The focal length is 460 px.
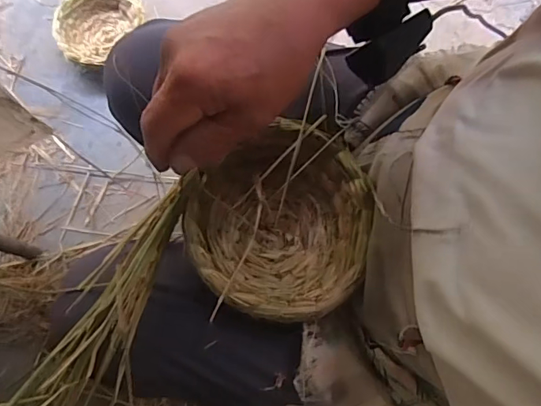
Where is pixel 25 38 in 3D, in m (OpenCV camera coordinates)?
(-0.516, -0.344, 0.996)

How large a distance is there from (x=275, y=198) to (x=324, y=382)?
0.568 feet

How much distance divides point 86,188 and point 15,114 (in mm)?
324

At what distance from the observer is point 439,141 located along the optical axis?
0.33 m

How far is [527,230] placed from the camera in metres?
0.26

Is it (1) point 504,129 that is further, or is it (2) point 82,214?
(2) point 82,214

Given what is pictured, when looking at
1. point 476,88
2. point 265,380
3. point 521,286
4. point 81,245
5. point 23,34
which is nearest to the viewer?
point 521,286

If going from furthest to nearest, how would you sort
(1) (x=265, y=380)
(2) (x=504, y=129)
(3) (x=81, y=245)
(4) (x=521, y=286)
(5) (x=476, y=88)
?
(3) (x=81, y=245) → (1) (x=265, y=380) → (5) (x=476, y=88) → (2) (x=504, y=129) → (4) (x=521, y=286)

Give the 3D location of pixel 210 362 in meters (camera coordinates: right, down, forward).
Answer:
(-0.051, 0.136, 0.387)

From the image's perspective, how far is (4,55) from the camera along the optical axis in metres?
0.98

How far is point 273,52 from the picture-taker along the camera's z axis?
0.27 metres

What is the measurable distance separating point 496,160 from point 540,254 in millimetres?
65

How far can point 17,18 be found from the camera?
1.01 metres

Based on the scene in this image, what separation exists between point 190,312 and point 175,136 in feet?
0.57

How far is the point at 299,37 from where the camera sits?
0.909ft

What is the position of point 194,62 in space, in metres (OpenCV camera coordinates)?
(-0.043, -0.080, 0.267)

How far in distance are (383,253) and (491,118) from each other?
0.13 meters

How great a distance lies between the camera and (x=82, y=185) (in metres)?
0.92

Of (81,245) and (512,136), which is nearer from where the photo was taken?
(512,136)

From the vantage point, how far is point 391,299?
1.188 ft

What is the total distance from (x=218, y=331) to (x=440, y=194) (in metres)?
0.21

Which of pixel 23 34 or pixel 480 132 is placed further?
pixel 23 34

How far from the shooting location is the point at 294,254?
432 millimetres
